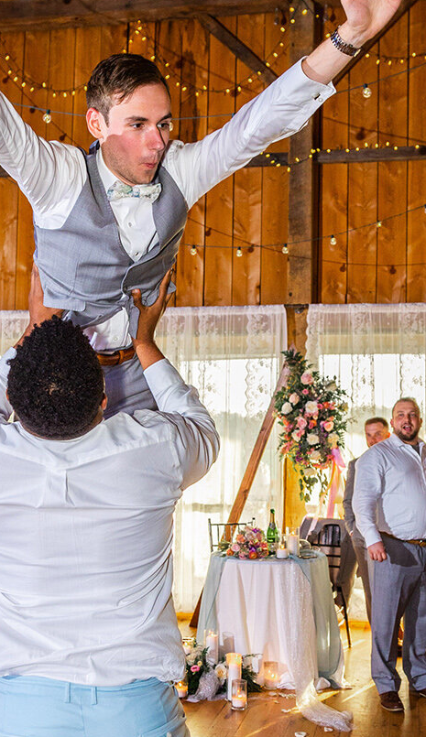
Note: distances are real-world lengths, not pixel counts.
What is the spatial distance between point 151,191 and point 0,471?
68 cm

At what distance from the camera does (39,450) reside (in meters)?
1.85

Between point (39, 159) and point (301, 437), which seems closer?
point (39, 159)

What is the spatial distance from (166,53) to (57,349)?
8457mm

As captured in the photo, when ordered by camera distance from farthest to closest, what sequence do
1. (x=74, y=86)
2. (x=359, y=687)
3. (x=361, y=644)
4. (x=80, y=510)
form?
(x=74, y=86)
(x=361, y=644)
(x=359, y=687)
(x=80, y=510)

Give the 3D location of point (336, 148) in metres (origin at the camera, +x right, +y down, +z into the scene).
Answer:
(1.14, -2.03, 9.40)

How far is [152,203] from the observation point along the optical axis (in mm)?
2154

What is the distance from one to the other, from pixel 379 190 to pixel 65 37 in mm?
3468

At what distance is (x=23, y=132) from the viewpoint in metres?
1.96

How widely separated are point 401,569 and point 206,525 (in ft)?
11.1

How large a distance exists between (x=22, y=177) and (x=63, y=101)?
822cm

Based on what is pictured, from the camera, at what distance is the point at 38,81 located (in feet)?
32.7

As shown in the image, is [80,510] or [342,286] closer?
[80,510]

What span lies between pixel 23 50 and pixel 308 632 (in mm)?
6623

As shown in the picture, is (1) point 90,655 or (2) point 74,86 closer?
(1) point 90,655

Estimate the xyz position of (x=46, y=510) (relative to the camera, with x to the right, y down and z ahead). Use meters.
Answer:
(-0.31, 0.26, 1.85)

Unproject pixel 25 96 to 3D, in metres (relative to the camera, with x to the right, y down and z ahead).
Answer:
(-1.87, -2.70, 9.92)

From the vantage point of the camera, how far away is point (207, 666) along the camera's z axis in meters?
6.16

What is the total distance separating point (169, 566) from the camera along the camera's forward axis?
82.0 inches

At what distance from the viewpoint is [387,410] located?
355 inches

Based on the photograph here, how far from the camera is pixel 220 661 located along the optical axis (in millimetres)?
6301

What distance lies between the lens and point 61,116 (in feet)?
32.2

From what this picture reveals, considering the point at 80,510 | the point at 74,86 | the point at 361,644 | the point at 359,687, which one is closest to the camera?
the point at 80,510
